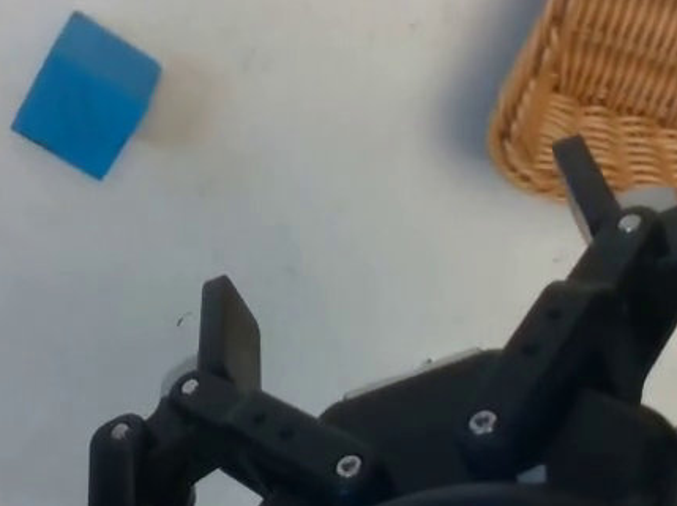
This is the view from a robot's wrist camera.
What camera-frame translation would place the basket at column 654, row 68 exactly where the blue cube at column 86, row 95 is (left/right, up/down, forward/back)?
left by 266 mm / down by 15 mm / back by 9 mm
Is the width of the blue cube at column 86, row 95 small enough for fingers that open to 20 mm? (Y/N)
N
